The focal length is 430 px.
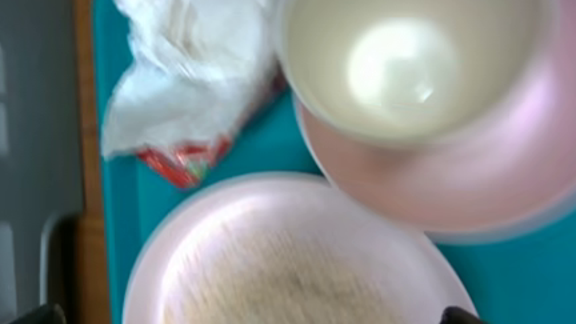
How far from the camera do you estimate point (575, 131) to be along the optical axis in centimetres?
16.7

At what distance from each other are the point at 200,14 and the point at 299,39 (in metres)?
0.09

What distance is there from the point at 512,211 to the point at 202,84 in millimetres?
149

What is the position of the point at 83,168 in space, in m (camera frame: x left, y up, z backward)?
(0.131, -0.004, -0.267)

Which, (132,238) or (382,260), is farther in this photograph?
(132,238)

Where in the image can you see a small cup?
(407, 31)

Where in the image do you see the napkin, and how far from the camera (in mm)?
(194, 39), 220 mm

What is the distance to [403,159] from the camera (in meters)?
0.18

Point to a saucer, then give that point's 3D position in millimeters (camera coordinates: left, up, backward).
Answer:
(574, 132), at (-104, 11, -168)

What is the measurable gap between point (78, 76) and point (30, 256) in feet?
0.38

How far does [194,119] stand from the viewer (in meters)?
0.20

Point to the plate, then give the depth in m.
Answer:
(294, 306), 0.227 m

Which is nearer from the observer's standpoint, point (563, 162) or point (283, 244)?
point (563, 162)

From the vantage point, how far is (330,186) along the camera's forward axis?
0.672ft

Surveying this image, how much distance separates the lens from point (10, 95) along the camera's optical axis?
0.717ft

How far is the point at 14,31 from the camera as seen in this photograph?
0.730 ft

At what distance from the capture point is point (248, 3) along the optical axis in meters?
0.21

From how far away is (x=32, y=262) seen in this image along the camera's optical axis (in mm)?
227

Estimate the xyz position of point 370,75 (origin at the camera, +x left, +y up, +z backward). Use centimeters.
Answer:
(-4.0, 4.2, -21.7)

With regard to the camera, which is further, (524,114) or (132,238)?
(132,238)

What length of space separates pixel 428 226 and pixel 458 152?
33 millimetres
